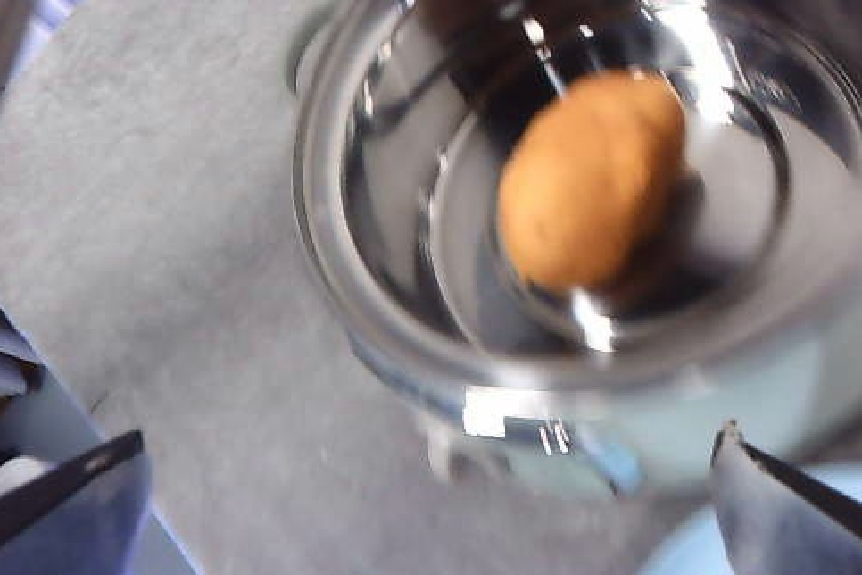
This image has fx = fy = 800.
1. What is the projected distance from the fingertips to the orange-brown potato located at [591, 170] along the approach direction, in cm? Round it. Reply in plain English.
Along the tool axis, the orange-brown potato located at [591, 170] sits beyond the tool tip by 19 cm.
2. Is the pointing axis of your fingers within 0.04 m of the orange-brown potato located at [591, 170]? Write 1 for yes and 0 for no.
0
